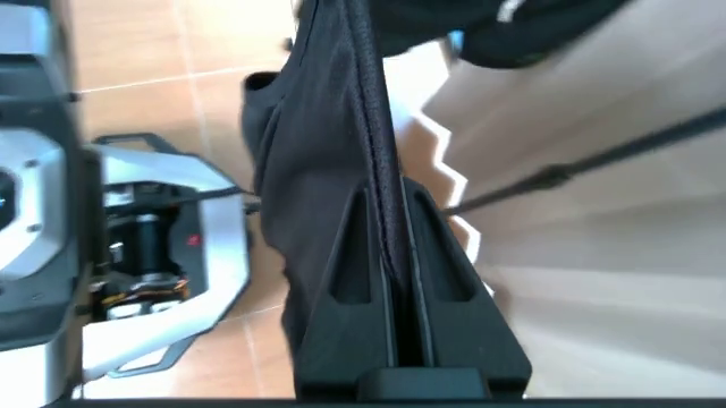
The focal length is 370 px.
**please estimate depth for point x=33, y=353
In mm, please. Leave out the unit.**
301

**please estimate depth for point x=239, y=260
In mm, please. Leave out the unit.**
909

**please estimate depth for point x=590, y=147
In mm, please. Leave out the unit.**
757

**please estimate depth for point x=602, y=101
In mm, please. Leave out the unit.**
728

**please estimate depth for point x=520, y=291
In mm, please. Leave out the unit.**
1113

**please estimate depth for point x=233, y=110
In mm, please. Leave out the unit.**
1204

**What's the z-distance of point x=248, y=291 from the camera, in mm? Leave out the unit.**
1136

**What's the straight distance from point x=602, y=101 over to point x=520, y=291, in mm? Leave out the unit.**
614

